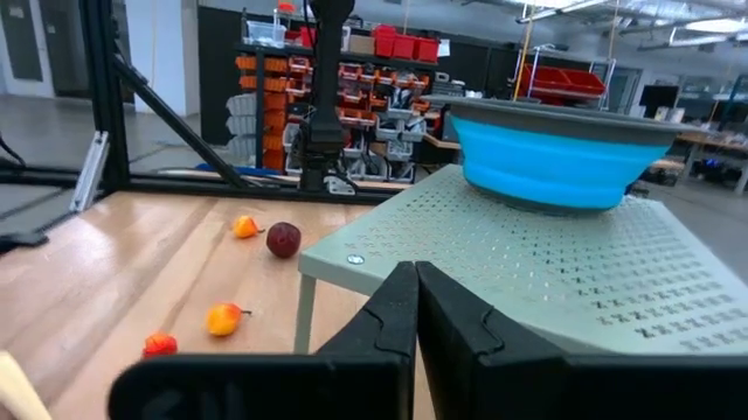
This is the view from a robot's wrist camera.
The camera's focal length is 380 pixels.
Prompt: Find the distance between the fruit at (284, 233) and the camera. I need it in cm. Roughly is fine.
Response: 50

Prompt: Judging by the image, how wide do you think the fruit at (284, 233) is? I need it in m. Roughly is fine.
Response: 0.04

